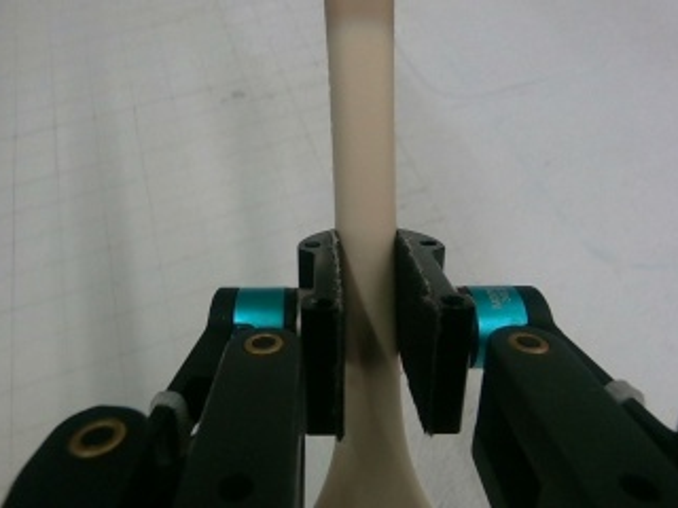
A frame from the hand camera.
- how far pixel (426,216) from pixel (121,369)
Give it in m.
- approx. 0.162 metres
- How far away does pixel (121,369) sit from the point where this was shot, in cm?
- approx. 19.9 centimetres
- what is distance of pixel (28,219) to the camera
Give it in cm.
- approx. 23.7 centimetres
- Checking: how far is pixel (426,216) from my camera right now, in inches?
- approx. 9.4 inches
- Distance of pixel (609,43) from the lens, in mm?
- approx. 307 millimetres
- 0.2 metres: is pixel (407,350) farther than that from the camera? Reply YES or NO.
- NO
